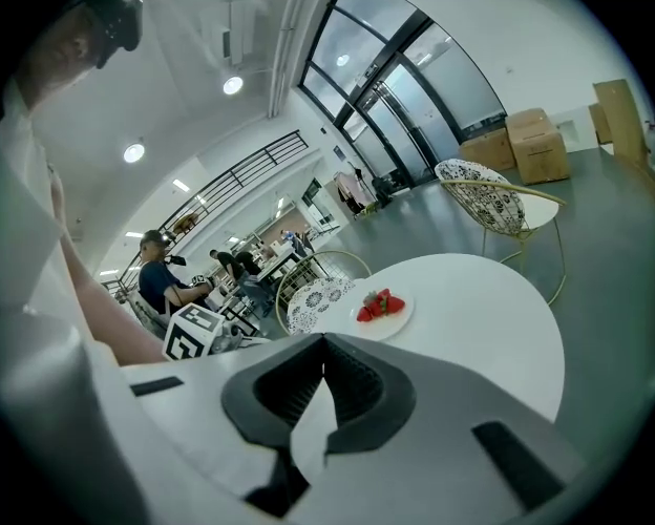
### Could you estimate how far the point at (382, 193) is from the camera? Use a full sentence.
The depth of the point at (382, 193) is 381 cm.

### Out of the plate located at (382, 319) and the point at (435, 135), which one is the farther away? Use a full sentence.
Between the plate located at (382, 319) and the point at (435, 135), the greater distance from the camera belongs to the point at (435, 135).

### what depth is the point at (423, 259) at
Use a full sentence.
Measured from the camera, the point at (423, 259) is 37 cm away.

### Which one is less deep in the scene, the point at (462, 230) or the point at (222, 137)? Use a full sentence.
Between the point at (462, 230) and the point at (222, 137), the one more in the foreground is the point at (462, 230).

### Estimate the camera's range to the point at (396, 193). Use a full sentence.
The camera is separated from the point at (396, 193) by 396 cm.

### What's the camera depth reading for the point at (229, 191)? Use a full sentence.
The distance between the lens and the point at (229, 191) is 396 cm.

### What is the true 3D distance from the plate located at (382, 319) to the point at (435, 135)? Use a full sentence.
The distance separating the plate located at (382, 319) and the point at (435, 135) is roughly 376 cm.

